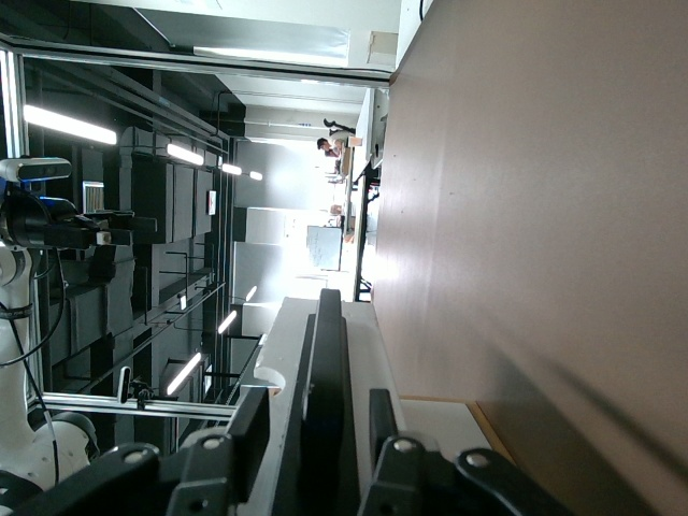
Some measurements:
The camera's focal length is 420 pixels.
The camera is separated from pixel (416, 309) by 71 centimetres.
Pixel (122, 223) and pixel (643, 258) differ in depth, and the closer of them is pixel (643, 258).
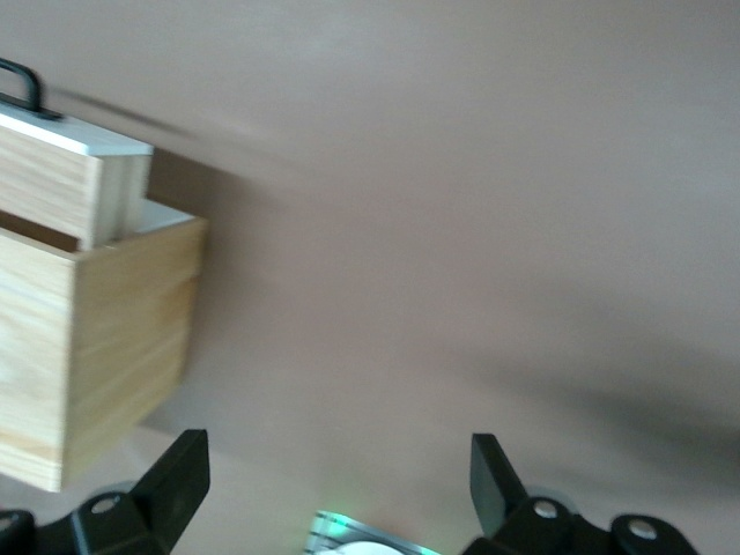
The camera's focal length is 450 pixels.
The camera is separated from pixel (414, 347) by 56 centimetres.
